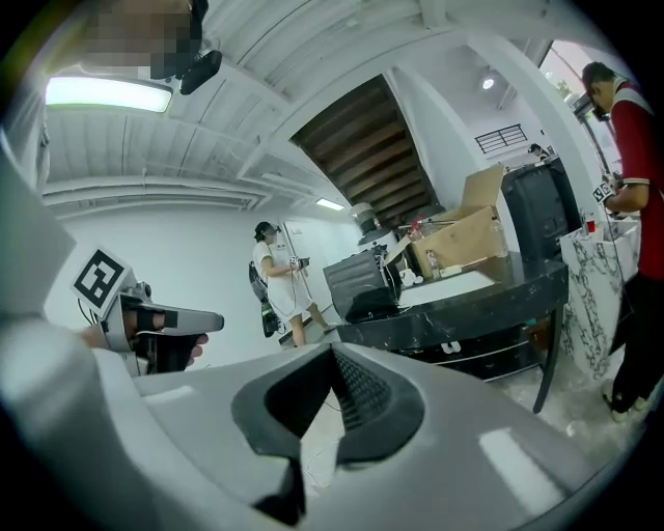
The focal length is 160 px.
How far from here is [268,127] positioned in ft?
4.351

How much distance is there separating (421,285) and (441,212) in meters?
1.274

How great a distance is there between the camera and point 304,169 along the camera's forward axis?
2181 mm

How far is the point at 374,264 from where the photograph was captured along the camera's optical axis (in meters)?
1.215

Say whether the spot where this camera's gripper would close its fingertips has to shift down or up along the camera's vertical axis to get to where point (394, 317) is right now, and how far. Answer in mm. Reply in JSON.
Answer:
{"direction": "down", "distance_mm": 157}

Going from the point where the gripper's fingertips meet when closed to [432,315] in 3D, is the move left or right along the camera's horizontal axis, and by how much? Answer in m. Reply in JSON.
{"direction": "right", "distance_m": 0.378}

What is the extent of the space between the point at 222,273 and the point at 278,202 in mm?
1910

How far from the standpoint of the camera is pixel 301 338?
1.557m

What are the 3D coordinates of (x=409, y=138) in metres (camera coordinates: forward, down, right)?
(1.554, -1.612, 0.989)

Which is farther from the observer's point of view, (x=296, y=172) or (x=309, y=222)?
(x=309, y=222)

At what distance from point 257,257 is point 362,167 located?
184.7 cm

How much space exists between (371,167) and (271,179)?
4.896 ft

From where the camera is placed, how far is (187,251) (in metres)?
1.518

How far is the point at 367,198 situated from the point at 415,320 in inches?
94.74

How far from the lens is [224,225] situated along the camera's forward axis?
202.1 centimetres

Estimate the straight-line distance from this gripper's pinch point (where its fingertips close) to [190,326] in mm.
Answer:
159

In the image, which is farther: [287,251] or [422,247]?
[287,251]

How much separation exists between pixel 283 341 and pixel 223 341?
0.906 m

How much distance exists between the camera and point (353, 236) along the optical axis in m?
5.406

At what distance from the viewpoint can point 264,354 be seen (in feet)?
6.204

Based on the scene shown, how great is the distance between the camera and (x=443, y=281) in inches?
30.25

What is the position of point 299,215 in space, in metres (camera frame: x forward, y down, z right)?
(3.510, -1.162, -0.743)

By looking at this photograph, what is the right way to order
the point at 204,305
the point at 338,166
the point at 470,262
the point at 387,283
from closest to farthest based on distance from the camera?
1. the point at 470,262
2. the point at 387,283
3. the point at 204,305
4. the point at 338,166

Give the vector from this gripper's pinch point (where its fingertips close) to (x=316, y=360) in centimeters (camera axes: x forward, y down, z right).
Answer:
(-1.7, 0.7, -0.2)

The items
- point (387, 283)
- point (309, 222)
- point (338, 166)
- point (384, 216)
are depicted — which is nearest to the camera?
point (387, 283)

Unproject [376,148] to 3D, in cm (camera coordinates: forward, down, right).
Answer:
(177.7, -155.7, 59.7)

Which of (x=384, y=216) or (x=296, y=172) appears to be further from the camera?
(x=384, y=216)
